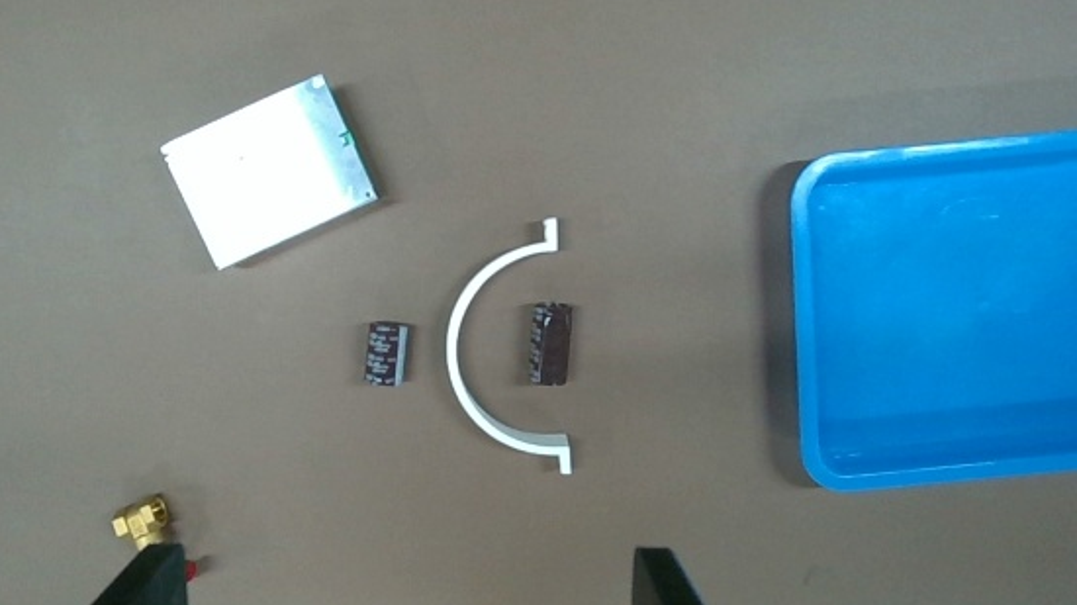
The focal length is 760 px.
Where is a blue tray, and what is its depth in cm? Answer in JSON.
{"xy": [935, 253], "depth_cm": 60.0}
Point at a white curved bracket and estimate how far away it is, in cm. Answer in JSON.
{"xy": [549, 445], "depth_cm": 59.5}
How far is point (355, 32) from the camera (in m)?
0.579
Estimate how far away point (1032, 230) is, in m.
0.599
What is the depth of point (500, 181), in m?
0.593
